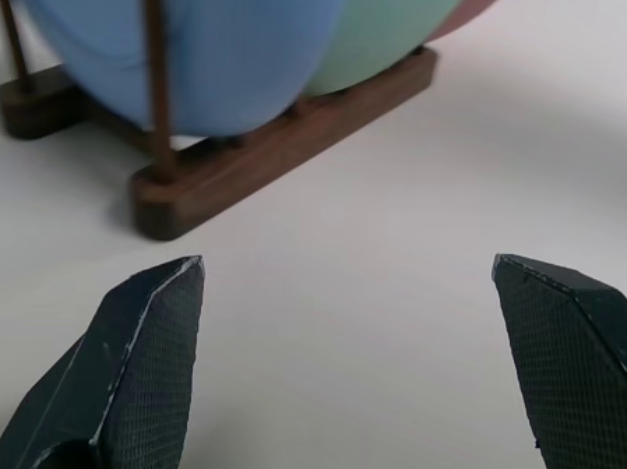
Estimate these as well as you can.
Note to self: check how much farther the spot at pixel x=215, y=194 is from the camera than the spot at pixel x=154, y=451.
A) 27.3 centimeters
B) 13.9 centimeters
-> B
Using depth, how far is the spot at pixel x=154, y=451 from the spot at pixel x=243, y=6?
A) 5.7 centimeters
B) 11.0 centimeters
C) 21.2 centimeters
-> B
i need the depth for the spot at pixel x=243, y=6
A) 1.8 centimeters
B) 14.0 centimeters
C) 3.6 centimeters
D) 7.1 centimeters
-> B
